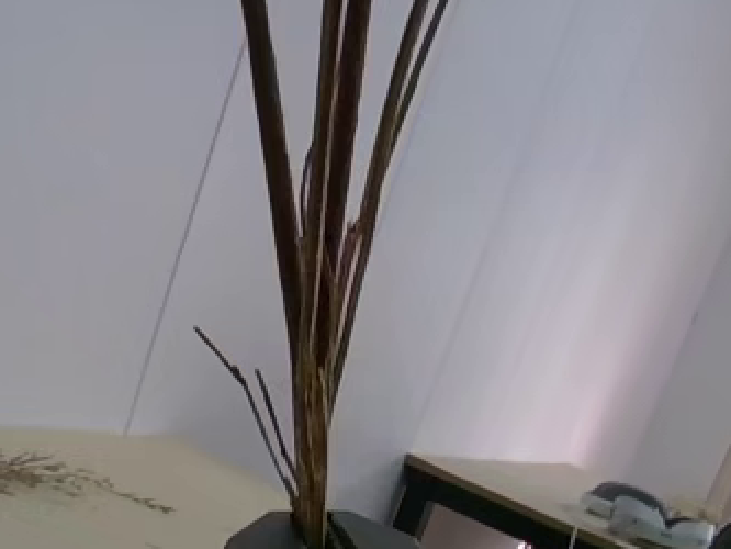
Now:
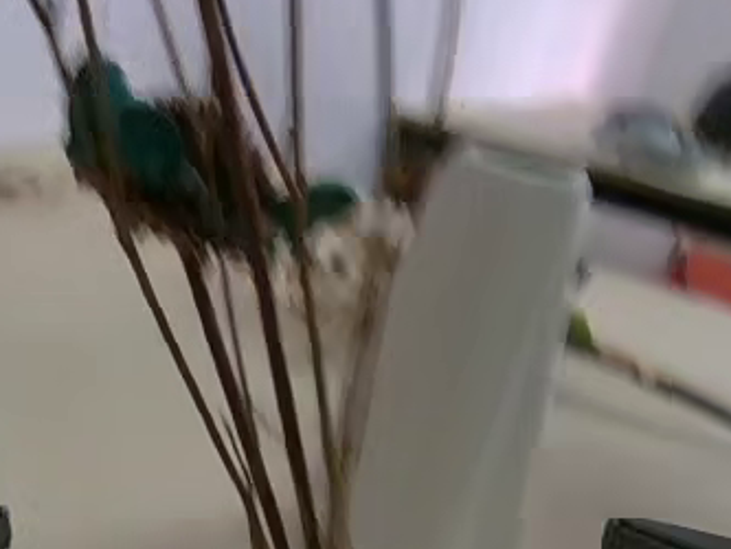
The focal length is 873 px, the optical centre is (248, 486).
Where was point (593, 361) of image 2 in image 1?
out of view
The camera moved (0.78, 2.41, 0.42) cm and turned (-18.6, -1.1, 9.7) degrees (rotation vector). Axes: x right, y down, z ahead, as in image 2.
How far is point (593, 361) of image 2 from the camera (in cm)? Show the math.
Same point in image 1: out of view, so can't triangulate
Depth ≈ 53.9 cm
